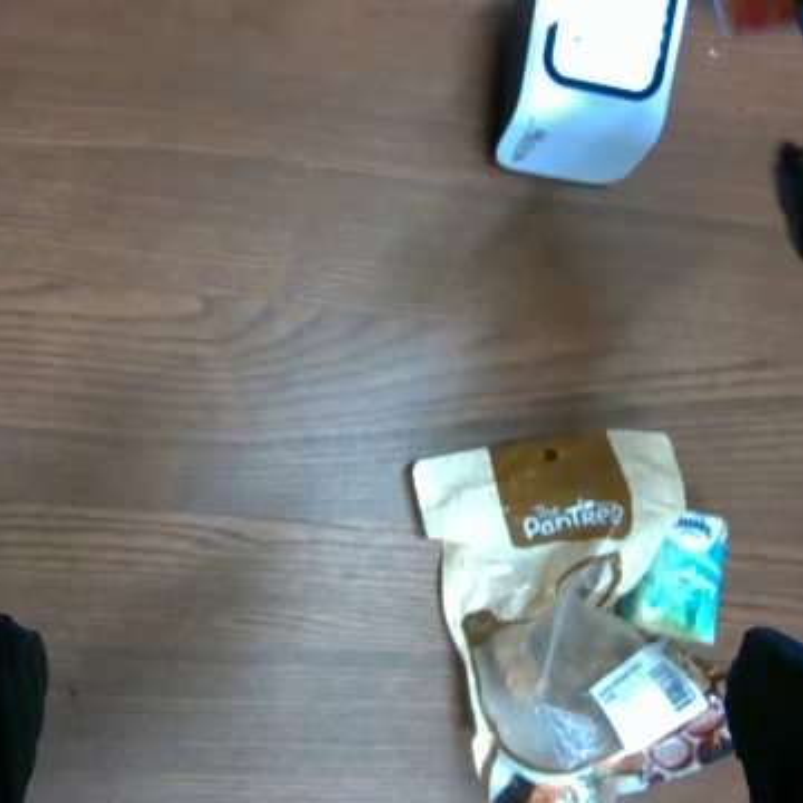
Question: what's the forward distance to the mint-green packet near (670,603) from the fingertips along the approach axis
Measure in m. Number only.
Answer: 0.251

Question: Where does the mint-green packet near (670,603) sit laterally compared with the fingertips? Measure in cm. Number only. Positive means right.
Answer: +16.7

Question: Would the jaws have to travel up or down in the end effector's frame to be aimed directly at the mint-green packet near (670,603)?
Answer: down

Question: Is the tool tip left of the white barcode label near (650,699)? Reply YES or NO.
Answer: YES.

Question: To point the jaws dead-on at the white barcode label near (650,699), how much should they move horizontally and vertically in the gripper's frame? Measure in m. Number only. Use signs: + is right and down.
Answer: [+0.139, +0.224]

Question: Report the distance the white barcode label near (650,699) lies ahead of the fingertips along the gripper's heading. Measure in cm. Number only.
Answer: 19.3

